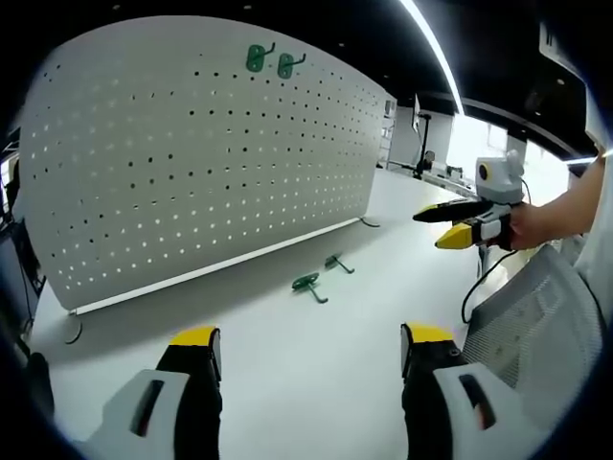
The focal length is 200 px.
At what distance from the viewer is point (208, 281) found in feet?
0.89

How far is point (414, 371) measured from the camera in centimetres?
6.4

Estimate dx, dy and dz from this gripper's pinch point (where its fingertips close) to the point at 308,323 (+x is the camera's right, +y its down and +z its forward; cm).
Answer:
(0.3, 5.9, 10.8)

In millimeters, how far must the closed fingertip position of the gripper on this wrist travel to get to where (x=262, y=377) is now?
106

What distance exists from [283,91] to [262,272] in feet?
0.92

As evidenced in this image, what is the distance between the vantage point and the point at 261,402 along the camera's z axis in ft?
0.45

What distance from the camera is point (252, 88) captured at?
213 millimetres

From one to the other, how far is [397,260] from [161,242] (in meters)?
0.41

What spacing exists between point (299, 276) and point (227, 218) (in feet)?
0.46

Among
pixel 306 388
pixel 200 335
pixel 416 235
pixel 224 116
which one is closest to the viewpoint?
pixel 200 335

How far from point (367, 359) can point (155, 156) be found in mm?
333

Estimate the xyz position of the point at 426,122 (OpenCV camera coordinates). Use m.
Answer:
(1.273, -1.211, 1.671)

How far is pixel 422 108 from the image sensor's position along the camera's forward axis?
4182 mm

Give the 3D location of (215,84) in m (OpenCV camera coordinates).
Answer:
(-0.115, -0.183, 0.178)

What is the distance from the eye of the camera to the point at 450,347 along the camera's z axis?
69 millimetres

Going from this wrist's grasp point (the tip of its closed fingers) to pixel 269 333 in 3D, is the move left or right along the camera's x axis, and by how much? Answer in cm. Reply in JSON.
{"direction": "left", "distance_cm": 4.3}

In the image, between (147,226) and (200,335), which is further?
(147,226)

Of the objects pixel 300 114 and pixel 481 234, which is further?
pixel 300 114

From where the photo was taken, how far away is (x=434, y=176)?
2.97 m

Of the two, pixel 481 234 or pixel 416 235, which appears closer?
pixel 481 234

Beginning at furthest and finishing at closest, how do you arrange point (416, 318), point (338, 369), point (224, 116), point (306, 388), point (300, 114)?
point (300, 114) → point (416, 318) → point (224, 116) → point (338, 369) → point (306, 388)

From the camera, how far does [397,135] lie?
4520mm

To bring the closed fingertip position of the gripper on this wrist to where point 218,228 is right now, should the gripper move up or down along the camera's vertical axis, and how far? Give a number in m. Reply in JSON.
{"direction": "up", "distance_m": 0.059}

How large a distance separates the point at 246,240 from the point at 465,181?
13.805 ft

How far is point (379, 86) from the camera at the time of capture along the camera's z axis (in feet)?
1.25

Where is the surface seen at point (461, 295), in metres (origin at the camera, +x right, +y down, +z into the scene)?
(0.287, 0.115, 0.290)

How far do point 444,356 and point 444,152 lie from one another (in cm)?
573.9
